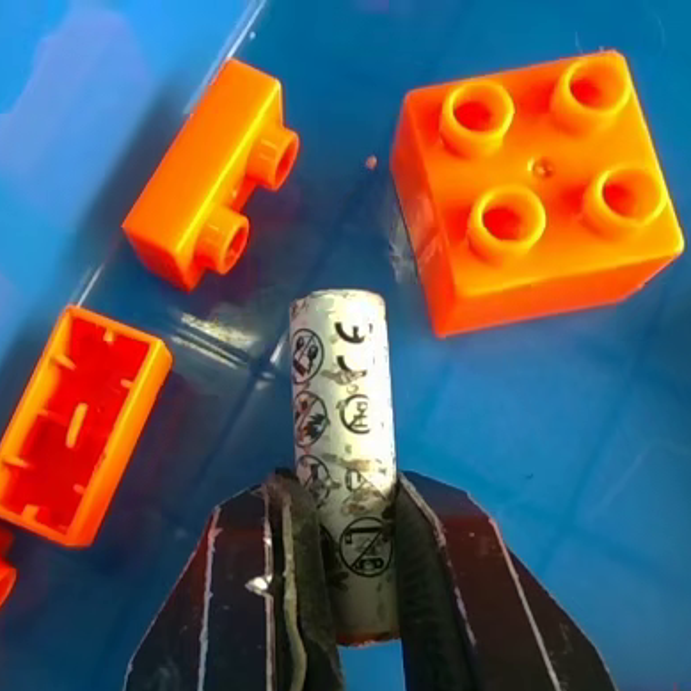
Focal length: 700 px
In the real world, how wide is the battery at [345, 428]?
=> 1.3 centimetres
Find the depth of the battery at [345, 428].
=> 9.4 centimetres
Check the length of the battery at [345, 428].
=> 4.7 centimetres
